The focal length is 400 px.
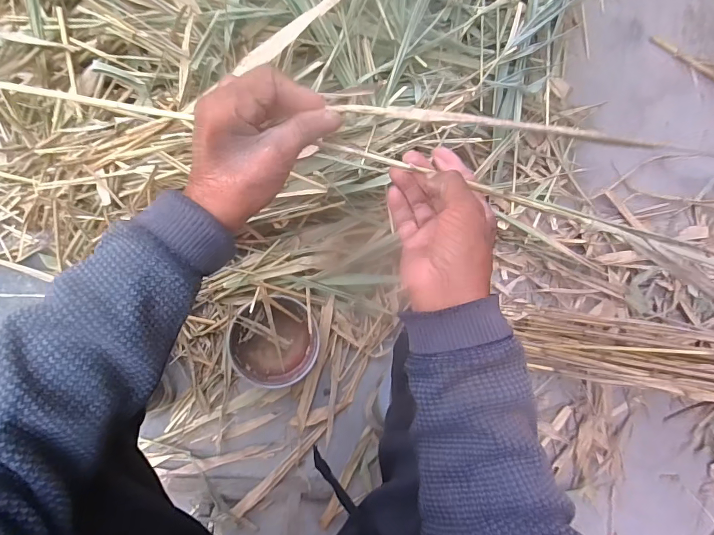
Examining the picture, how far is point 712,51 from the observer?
0.990 metres

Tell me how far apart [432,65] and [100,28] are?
52.1 cm

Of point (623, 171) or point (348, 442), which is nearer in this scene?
point (348, 442)

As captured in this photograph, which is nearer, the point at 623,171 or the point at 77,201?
the point at 77,201

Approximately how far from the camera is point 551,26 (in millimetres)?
743

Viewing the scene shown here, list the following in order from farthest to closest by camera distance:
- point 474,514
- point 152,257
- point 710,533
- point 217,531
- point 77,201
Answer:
point 710,533
point 217,531
point 77,201
point 474,514
point 152,257

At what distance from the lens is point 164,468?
29.01 inches

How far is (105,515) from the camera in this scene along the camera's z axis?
1.014 ft

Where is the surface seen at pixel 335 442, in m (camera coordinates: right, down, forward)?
(-0.044, 0.344, 0.803)

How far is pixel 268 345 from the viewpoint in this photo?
0.783 m

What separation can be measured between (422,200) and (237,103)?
18.9cm

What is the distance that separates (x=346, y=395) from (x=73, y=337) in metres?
0.634

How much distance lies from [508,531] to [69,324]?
31.1cm

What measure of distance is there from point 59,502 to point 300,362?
54.4 centimetres

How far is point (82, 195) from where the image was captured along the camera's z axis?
641 millimetres

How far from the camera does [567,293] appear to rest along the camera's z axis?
864 millimetres

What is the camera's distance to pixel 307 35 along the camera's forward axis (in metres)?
0.574

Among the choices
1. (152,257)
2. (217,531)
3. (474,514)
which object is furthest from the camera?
(217,531)

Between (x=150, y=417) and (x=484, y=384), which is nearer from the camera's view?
(x=484, y=384)

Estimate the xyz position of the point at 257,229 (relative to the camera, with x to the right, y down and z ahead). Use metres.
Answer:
(-0.177, -0.069, 0.710)

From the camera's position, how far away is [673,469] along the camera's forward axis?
886 mm

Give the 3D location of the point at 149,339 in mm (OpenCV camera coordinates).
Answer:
(-138, 47, 264)

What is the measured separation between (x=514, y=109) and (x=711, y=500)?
906mm
